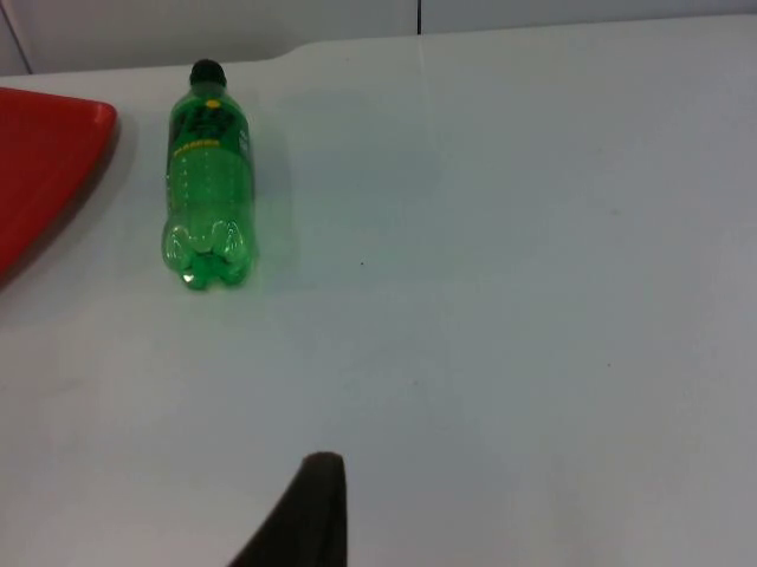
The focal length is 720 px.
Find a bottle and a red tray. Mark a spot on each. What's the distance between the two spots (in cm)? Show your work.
Bottle: at (208, 245), depth ≈ 48.8 cm
Red tray: at (53, 136), depth ≈ 63.4 cm
Difference across the image ≈ 19.9 cm
Depth difference = 63.4 - 48.8 = 14.6 cm
Straight-line distance = sqrt(difference across the image^2 + depth difference^2) = sqrt(19.9^2 + 14.6^2) = 24.7 cm
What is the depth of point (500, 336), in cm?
48.0
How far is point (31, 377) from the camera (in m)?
0.47
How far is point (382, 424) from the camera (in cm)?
43.9
